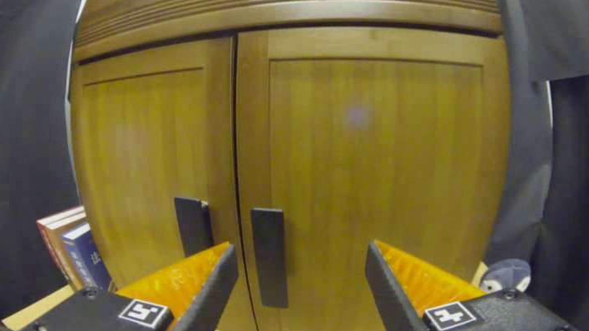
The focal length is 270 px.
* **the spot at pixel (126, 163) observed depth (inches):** 11.8
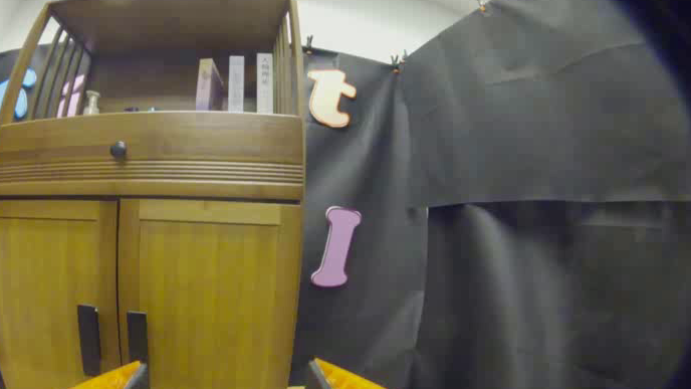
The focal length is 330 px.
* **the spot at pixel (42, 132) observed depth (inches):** 13.8
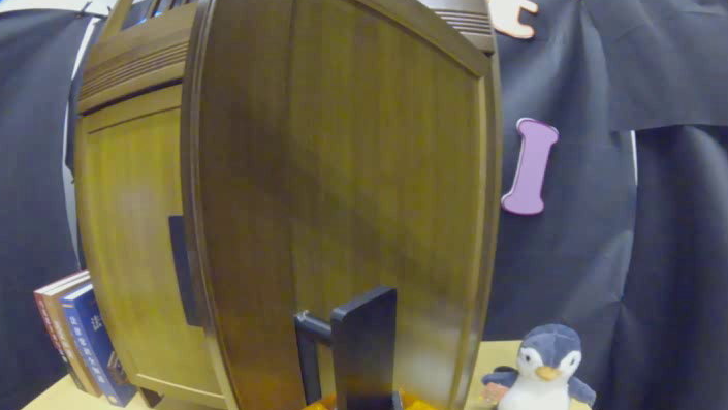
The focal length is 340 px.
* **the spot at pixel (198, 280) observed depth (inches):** 4.1
